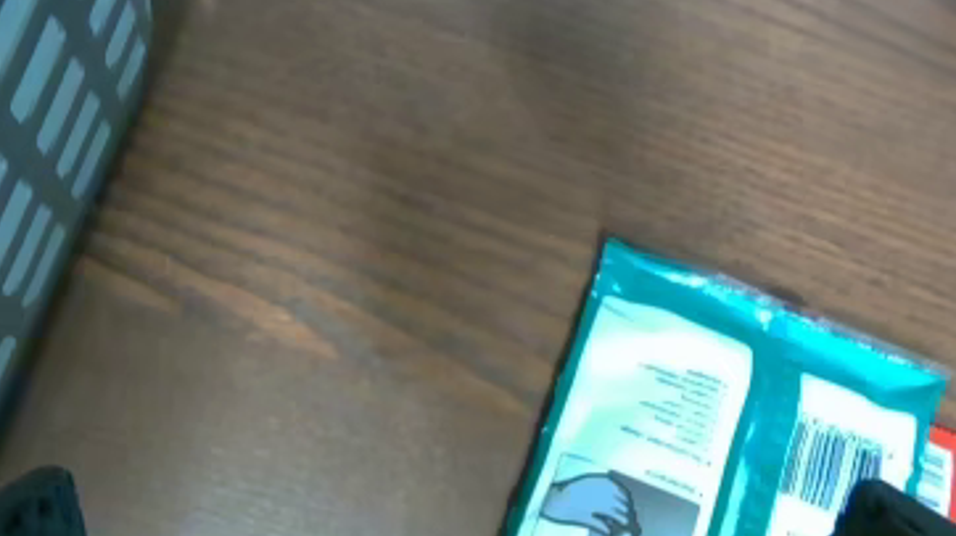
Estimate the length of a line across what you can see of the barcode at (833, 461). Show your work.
Real span ≈ 2.8 cm
Opposite edges: (818, 507), (843, 432)
Span in the image = √((843 − 818)² + (507 − 432)²) = 79 px
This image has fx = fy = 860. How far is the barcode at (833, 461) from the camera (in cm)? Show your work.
Depth = focal length × real span / span in the image = 860 × 2.8 / 79 = 30.5 cm
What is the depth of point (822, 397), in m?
0.313
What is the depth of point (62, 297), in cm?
30.5
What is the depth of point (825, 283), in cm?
34.3
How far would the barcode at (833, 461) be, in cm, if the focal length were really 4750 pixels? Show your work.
Depth = focal length × real span / span in the image = 4750 × 2.8 / 79 = 168.4 cm
